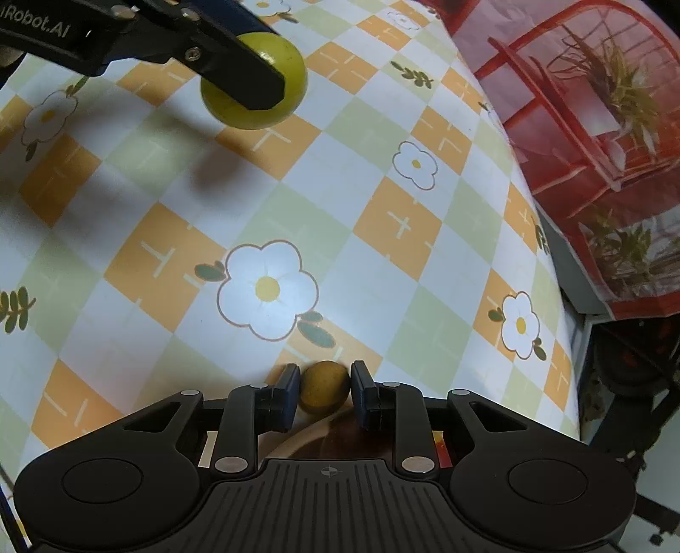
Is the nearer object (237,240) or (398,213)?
(237,240)

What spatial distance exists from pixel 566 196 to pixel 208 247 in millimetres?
838

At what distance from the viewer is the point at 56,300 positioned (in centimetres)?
13.4

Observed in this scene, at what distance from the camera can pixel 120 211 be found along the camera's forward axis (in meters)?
0.154

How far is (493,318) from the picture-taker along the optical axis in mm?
217

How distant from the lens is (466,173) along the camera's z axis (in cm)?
23.7

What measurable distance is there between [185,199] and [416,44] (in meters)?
0.309

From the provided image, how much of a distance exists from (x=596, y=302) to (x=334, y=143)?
110.5 centimetres

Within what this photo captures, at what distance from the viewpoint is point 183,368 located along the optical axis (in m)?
0.153

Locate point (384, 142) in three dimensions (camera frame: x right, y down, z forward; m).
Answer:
(0.044, -0.117, 0.215)

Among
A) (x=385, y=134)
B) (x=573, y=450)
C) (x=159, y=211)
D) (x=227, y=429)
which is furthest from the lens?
(x=385, y=134)

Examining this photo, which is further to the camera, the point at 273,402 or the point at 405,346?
the point at 405,346

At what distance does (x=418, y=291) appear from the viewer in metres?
0.200

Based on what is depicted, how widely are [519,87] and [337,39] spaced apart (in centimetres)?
51.4

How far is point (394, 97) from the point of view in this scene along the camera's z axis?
229 millimetres

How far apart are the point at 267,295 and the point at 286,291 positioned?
0.011 meters

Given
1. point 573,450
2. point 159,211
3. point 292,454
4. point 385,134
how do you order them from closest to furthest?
point 573,450 → point 292,454 → point 159,211 → point 385,134

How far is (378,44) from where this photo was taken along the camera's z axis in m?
0.242

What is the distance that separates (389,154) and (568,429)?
12.33 inches

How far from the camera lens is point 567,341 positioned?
0.819 ft

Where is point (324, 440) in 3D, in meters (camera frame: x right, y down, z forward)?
(-0.001, 0.067, 0.141)

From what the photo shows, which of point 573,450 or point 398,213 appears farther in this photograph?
point 398,213

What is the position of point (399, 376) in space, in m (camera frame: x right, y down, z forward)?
(0.045, 0.048, 0.186)
